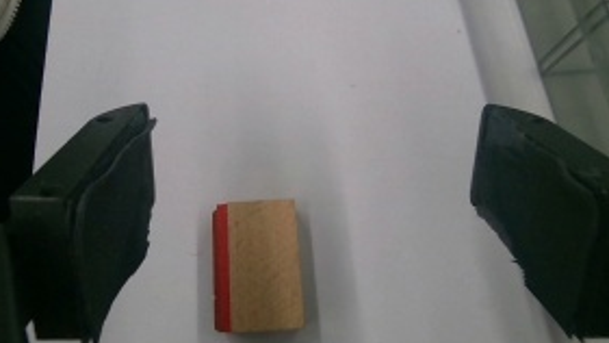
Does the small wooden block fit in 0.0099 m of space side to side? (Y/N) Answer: N
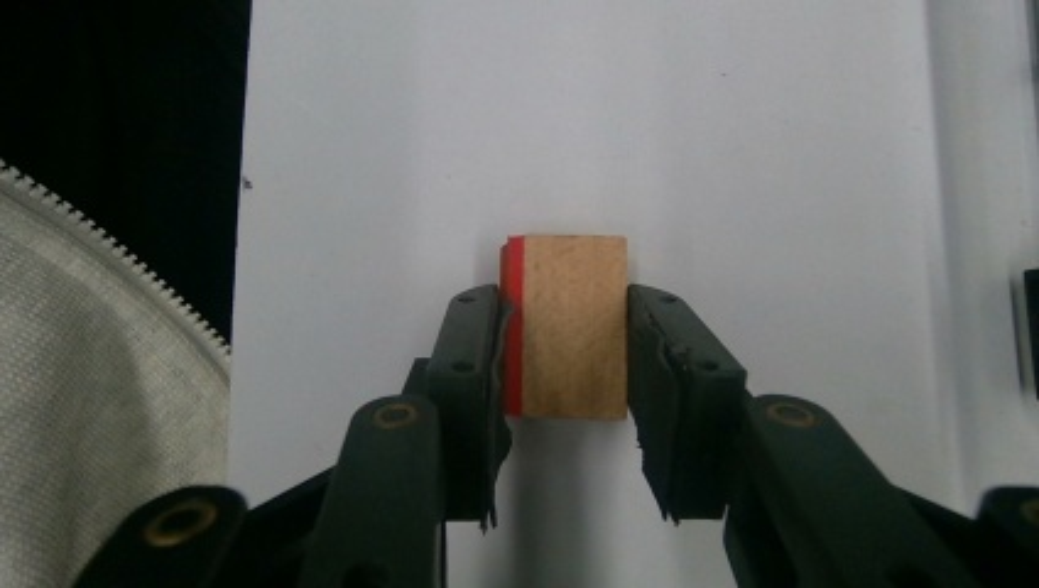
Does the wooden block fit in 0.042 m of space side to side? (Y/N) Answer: Y
